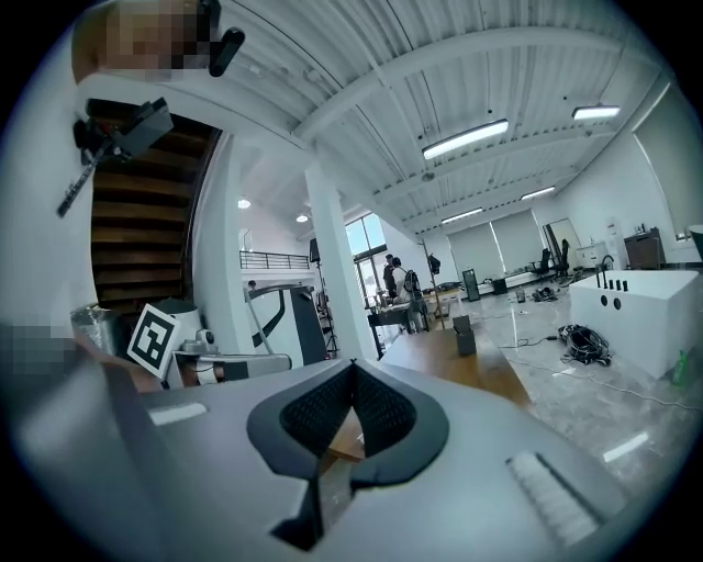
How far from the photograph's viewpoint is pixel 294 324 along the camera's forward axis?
4.602 feet

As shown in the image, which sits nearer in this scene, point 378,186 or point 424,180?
point 424,180

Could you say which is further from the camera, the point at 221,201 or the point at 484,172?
the point at 484,172

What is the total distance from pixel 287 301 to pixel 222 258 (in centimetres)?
67.1

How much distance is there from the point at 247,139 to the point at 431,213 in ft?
14.48

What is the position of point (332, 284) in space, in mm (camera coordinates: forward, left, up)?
(1496, 199, -60)

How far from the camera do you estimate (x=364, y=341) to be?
1.39 m

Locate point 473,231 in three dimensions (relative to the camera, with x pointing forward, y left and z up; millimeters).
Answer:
(4212, -3564, 1409)

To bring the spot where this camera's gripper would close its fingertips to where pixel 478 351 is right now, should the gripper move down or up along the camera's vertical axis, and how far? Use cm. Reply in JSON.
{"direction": "down", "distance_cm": 27.9}

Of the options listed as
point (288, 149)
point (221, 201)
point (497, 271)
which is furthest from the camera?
point (497, 271)

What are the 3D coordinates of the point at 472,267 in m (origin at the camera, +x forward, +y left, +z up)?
(4.428, -3.622, 0.337)

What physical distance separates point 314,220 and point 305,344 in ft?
3.96

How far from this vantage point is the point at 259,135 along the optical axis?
3.524 feet

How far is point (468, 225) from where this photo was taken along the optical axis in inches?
163.96

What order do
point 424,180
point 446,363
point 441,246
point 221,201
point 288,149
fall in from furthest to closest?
point 441,246
point 424,180
point 288,149
point 221,201
point 446,363

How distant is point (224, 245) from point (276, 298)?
63.3cm

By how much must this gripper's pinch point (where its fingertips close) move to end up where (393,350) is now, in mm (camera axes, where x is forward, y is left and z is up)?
(837, -247, -387)

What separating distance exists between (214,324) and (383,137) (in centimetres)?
271.3

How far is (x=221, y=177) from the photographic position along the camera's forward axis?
100.5 centimetres

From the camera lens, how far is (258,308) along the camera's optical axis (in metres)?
1.25

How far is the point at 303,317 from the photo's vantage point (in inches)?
58.69

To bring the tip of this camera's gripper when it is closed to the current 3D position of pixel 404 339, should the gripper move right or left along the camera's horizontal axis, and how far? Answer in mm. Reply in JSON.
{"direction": "right", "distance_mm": 361}

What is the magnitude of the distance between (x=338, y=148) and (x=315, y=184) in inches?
28.27

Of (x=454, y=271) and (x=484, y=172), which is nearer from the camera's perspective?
(x=484, y=172)

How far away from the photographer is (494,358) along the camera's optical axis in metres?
0.51

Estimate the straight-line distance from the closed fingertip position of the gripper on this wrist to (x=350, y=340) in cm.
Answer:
137.9

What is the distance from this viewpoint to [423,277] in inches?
204.40
